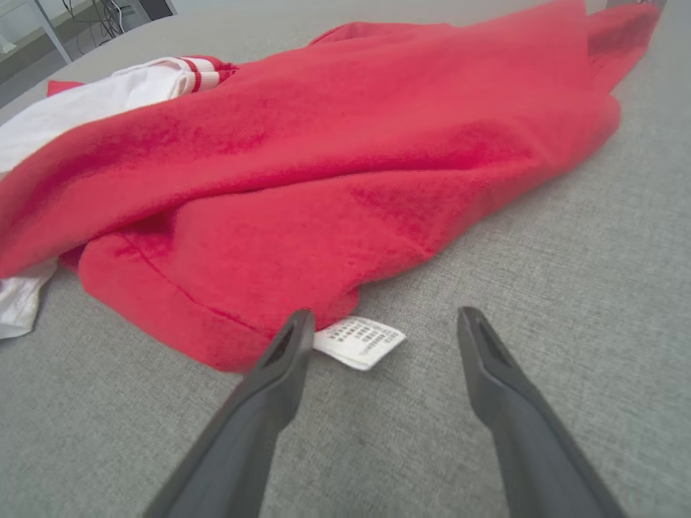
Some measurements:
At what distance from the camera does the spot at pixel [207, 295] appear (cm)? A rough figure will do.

12cm

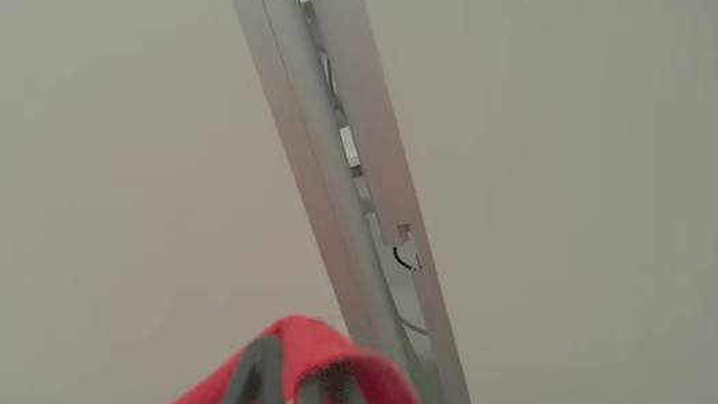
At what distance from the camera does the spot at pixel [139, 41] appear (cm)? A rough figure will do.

47cm

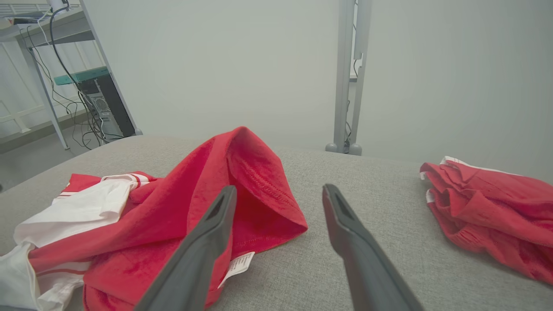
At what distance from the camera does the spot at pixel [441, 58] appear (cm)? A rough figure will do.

50cm

